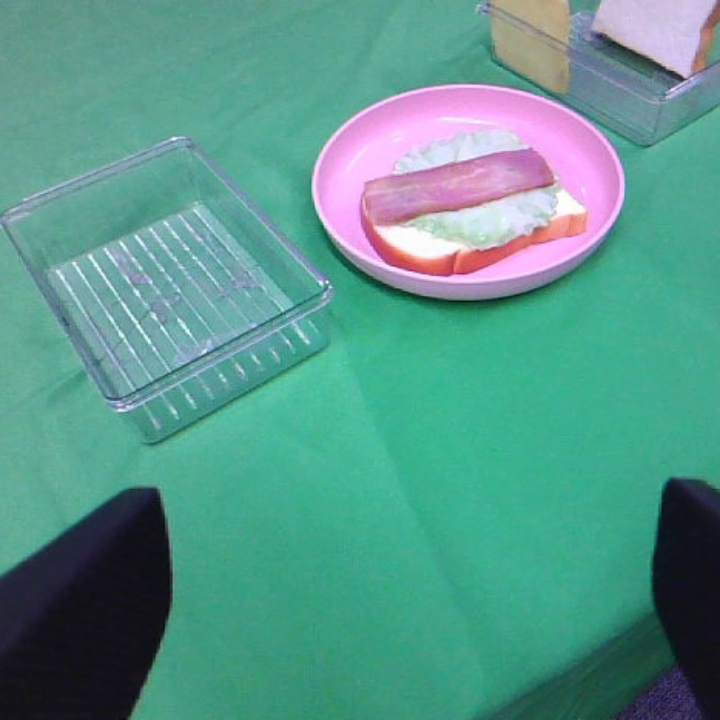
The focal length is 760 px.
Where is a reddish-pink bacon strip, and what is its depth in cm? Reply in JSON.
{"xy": [397, 199], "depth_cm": 50.8}
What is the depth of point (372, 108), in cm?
56.5
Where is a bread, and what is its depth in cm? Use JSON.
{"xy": [669, 31], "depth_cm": 62.4}
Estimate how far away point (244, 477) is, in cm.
40.8
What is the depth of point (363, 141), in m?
0.56
